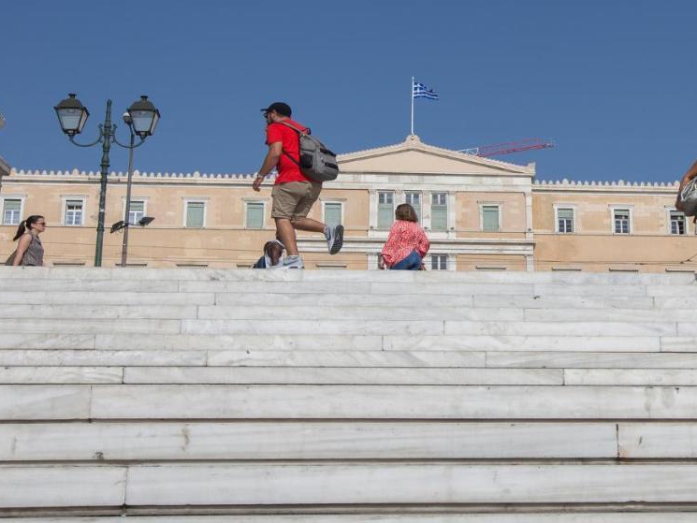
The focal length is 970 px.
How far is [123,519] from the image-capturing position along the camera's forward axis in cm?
448

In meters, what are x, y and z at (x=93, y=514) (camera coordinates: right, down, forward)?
(-1.17, 1.17, 4.66)

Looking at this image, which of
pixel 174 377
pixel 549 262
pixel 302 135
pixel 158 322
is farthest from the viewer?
pixel 549 262

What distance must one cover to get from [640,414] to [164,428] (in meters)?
2.54

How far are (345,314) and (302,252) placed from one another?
41659mm

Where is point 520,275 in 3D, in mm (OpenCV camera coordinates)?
(1588, 131, 8874)

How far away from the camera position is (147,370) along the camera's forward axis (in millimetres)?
5949

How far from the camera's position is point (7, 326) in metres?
7.01

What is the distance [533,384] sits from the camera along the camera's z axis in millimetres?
5820

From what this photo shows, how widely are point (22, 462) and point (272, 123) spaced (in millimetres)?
5448

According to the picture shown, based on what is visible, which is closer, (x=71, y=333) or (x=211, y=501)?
(x=211, y=501)

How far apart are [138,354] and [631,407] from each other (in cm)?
306

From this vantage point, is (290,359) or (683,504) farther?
(290,359)

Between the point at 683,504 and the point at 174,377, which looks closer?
the point at 683,504

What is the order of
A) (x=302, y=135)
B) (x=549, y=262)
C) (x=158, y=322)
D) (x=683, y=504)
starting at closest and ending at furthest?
(x=683, y=504)
(x=158, y=322)
(x=302, y=135)
(x=549, y=262)

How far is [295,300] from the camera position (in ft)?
25.9

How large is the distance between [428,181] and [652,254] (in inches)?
511

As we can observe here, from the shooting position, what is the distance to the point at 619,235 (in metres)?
52.0

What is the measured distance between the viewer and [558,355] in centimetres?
628

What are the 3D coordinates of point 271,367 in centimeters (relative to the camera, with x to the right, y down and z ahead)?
(-47, 66, 615)

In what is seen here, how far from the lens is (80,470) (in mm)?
4723

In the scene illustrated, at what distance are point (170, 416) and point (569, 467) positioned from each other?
2150 millimetres

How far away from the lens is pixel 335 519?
4.42 m
